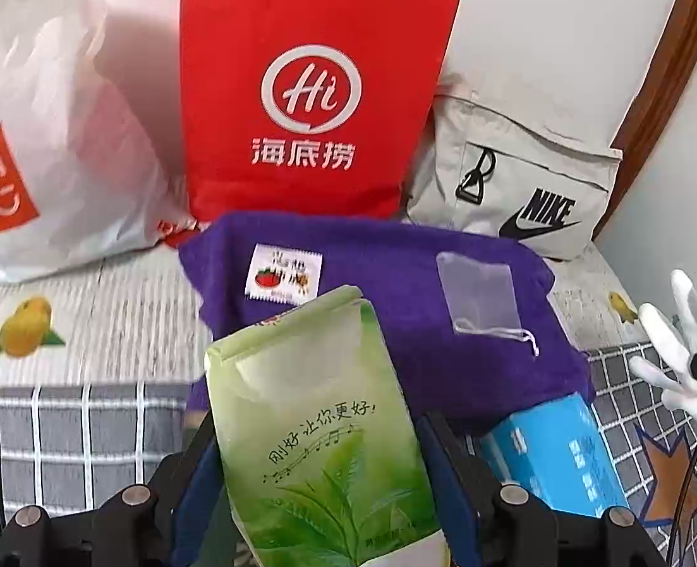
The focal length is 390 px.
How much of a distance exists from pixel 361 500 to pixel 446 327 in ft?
0.93

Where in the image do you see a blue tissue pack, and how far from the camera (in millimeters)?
(558, 449), 236 millimeters

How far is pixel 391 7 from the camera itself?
257 millimetres

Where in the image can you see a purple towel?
(392,336)

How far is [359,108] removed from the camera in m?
0.32

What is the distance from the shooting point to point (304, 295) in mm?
339

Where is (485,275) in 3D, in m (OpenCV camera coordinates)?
(0.151, -0.010, 0.411)

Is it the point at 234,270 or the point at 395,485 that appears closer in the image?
the point at 395,485

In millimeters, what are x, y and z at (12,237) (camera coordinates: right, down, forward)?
(-270, -46, 226)

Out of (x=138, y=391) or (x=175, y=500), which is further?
(x=138, y=391)

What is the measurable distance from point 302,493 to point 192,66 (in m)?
0.32

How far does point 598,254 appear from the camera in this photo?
0.57 m

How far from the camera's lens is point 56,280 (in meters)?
0.30

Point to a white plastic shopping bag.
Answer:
[16, 101]

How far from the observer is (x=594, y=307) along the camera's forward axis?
454 millimetres

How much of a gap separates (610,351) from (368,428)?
421 millimetres

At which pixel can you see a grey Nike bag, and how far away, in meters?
(520, 185), 0.407 meters

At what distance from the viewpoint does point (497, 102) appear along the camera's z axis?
37.4 centimetres

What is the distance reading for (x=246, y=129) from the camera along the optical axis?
1.055 ft

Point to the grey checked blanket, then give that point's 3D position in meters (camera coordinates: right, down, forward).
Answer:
(47,449), at (-0.211, 0.112, 0.192)

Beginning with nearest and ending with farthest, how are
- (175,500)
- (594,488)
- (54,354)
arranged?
(175,500) → (594,488) → (54,354)

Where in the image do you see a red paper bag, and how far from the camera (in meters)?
[311, 89], 0.302 meters

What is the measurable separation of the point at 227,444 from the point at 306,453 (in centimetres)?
2.1
